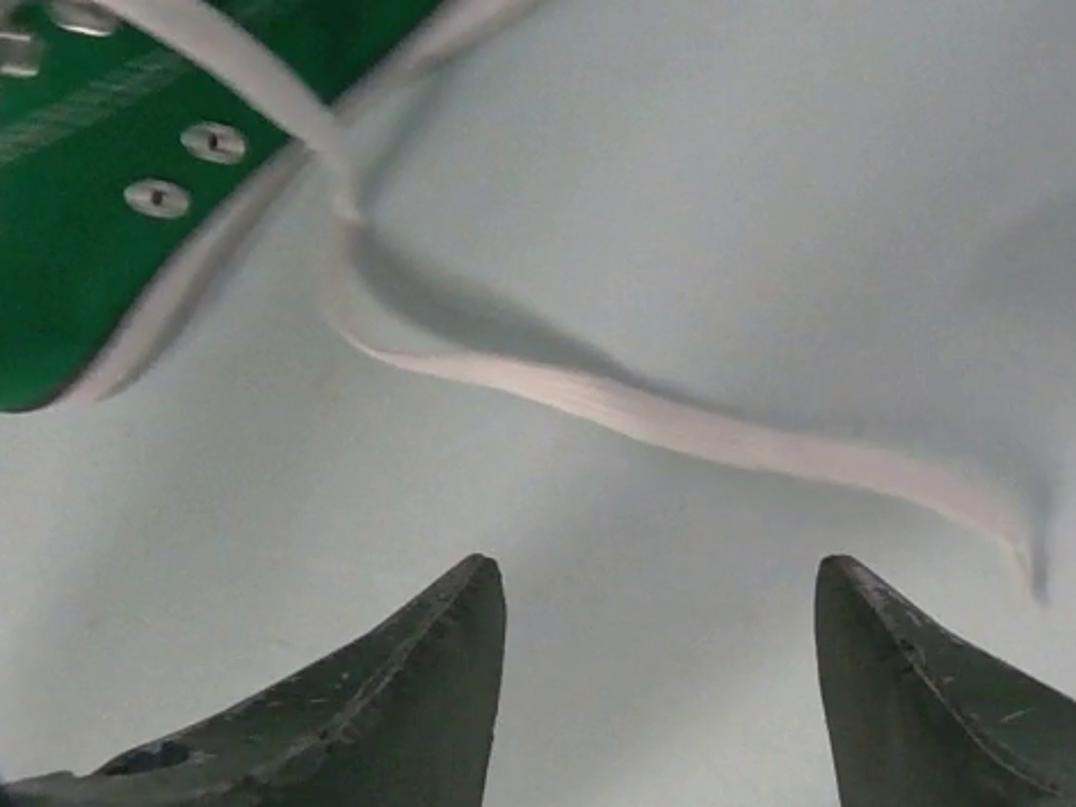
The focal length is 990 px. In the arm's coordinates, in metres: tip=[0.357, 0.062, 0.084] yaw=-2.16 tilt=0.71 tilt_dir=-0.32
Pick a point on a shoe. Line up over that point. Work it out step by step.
Shoe: pixel (71, 195)
Where the gripper would land: (737, 468)
Error right in the picture ≈ -0.121 m
Error up in the picture ≈ 0.060 m
Picture right, in the arm's axes = (cos(yaw), sin(yaw)) = (cos(-2.16), sin(-2.16)) = (-0.556, -0.831)
Picture up, in the arm's axes = (-sin(yaw), cos(yaw)) = (0.831, -0.556)
Move = error right × picture right + error up × picture up = -0.121 × (-0.556, -0.831) + 0.060 × (0.831, -0.556) = (0.117, 0.067) m
New position = tip + move = (0.357, 0.062) + (0.117, 0.067) = (0.474, 0.129) m
Length of the move = √(0.117² + 0.067²) = 0.135 m
Lined up before moving (within 0.02 m)? 0.135 ≥ 0.02, so no
